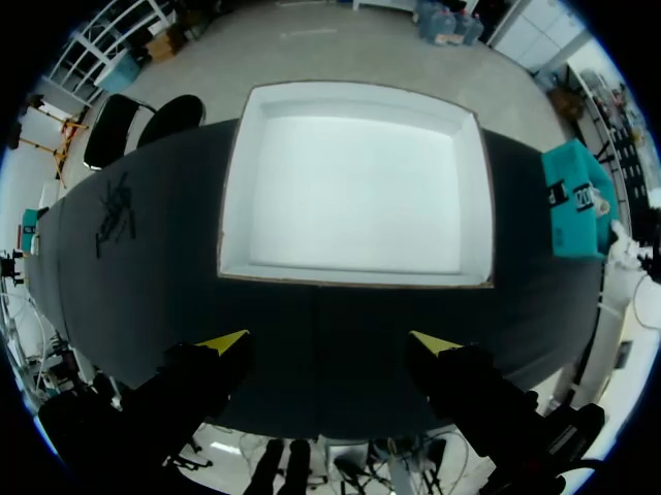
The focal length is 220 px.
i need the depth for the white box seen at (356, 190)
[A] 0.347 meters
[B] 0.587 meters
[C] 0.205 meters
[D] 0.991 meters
[A]
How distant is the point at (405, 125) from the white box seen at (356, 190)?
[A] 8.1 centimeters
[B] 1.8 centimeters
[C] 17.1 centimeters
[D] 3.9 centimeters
[C]
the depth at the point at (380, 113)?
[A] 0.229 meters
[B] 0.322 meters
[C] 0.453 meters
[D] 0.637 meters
[B]
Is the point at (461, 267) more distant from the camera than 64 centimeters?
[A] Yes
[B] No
[B]
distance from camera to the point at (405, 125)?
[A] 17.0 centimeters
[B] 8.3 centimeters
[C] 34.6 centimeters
[C]
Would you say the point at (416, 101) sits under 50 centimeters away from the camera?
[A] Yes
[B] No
[A]
